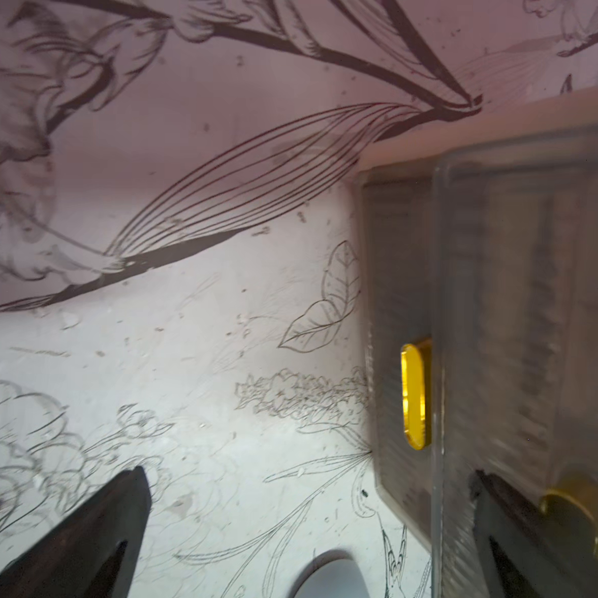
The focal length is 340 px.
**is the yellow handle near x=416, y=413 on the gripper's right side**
yes

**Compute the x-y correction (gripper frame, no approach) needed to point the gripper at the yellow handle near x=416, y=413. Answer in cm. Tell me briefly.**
It's 5 cm to the right and 2 cm down.

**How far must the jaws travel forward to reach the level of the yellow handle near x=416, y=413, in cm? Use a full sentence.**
Only counting the approach direction, the yellow handle near x=416, y=413 is forward of the fingertip plane by 5 cm.

